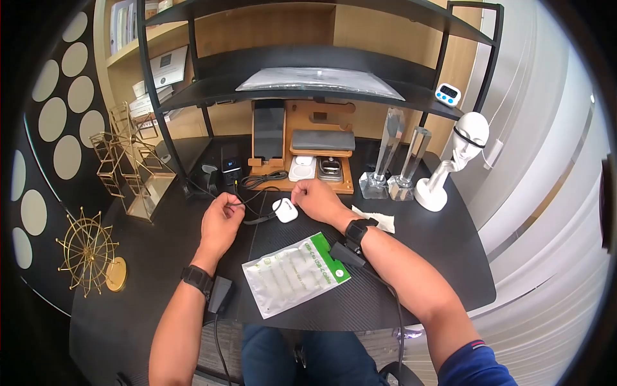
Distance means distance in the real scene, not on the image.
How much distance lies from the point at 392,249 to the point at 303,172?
285 mm

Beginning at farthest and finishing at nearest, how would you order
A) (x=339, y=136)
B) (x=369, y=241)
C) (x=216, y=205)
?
(x=339, y=136) > (x=216, y=205) > (x=369, y=241)

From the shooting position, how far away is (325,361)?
1.340ft

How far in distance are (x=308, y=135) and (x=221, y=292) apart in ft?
1.312

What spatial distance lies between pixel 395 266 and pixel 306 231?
0.193 metres

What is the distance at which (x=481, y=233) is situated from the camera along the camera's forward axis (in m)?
0.405

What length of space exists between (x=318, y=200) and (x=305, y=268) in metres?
0.130

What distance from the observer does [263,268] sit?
0.340 meters

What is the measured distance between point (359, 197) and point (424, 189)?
7.38 inches

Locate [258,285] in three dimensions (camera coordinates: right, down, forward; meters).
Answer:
(-0.097, 0.144, 0.317)

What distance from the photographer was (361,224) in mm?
336

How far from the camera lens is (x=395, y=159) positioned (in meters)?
0.548

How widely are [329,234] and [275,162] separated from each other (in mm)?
218

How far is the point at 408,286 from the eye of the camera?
0.280 m

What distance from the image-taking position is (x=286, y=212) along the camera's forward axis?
0.421 meters

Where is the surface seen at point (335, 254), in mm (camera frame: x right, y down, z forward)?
(41, 94, 360)

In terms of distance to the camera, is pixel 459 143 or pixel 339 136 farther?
pixel 339 136

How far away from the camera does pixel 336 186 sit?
487mm

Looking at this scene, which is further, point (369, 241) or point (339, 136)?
point (339, 136)

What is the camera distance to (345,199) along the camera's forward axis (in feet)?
1.601

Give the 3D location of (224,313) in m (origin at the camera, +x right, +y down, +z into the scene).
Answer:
(-0.161, 0.197, 0.290)

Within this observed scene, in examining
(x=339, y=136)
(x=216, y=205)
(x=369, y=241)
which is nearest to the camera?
(x=369, y=241)
